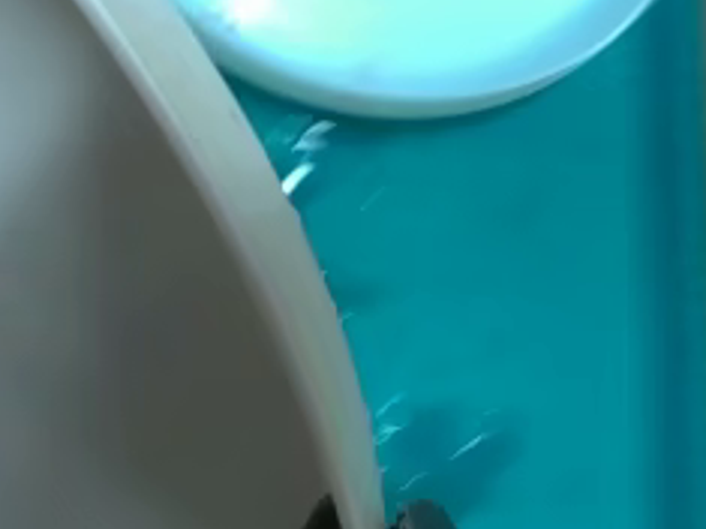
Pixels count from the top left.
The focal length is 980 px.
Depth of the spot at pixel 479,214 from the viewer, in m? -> It's 0.261 meters away.
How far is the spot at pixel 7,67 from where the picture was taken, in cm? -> Roughly 10.6 centimeters.
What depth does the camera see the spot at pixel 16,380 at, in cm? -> It's roughly 12.4 centimeters from the lens.
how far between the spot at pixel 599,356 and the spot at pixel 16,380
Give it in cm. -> The distance is about 17.8 centimeters.
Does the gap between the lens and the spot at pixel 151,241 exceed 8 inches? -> no
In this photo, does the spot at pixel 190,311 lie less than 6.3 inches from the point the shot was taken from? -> yes
